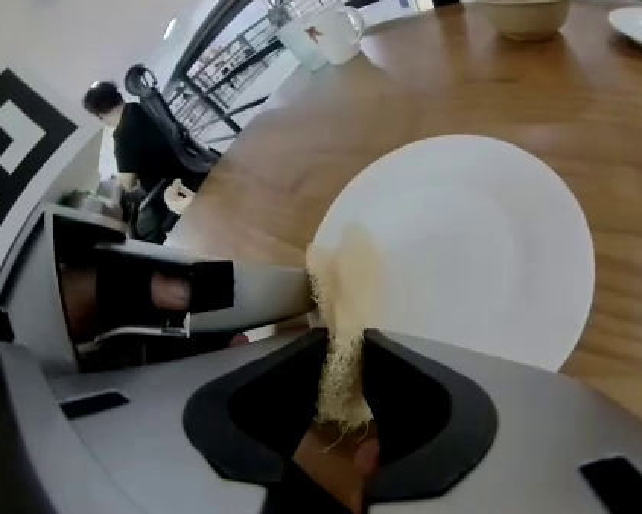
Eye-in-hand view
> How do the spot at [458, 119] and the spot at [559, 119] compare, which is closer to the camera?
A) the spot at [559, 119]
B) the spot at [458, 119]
A) the spot at [559, 119]
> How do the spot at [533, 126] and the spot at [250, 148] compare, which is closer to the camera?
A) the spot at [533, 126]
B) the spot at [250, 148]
A) the spot at [533, 126]
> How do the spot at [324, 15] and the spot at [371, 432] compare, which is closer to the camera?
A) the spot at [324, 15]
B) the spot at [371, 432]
B) the spot at [371, 432]
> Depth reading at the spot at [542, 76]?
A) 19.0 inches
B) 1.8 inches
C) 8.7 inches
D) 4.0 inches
D) 4.0 inches
